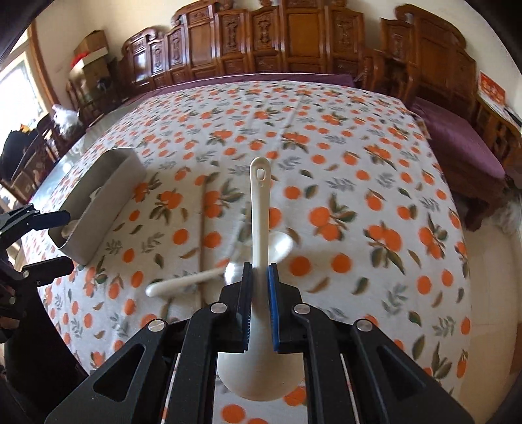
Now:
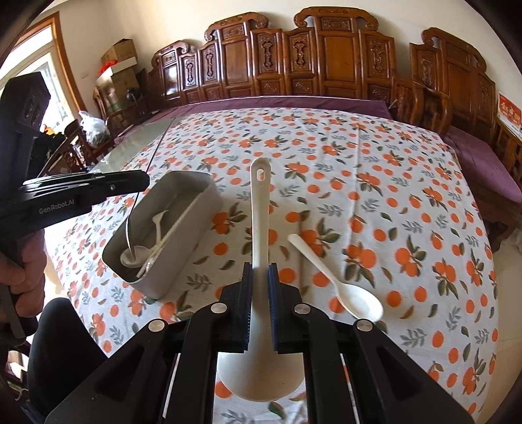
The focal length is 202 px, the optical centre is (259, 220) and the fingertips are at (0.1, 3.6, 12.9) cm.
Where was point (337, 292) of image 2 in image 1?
[227, 254]
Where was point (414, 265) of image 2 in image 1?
[336, 227]
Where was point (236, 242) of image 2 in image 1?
[147, 208]
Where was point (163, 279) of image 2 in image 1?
[86, 245]
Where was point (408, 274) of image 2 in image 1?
[324, 238]
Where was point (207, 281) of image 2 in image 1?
[119, 246]
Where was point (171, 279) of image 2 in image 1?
[95, 246]
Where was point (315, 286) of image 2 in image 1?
[206, 247]
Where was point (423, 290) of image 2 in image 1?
[346, 259]
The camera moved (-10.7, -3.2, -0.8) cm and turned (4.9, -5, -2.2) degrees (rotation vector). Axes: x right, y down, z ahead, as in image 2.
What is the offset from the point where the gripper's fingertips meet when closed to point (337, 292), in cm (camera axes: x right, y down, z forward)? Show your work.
In image 1: (227, 254)
Lens distortion: too large to triangulate
Depth ≈ 20.7 cm
Right of the camera ≈ 8.9 cm
Down from the camera ≈ 8.3 cm
Offset = (right, down, depth) − fingertips = (8.9, 8.3, 20.7) − (0.1, 3.6, 12.9) = (8.8, 4.7, 7.8) cm
If I closed now, would that point be between the fingertips? no
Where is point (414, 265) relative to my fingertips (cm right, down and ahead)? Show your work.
In image 1: (336, 227)
Lens distortion: too large to triangulate
Depth ≈ 20.5 cm
Right of the camera ≈ 20.7 cm
Down from the camera ≈ 6.1 cm
Offset = (right, down, depth) − fingertips = (20.7, 6.1, 20.5) − (0.1, 3.6, 12.9) = (20.6, 2.5, 7.6) cm
If I closed now, would that point be between the fingertips? no
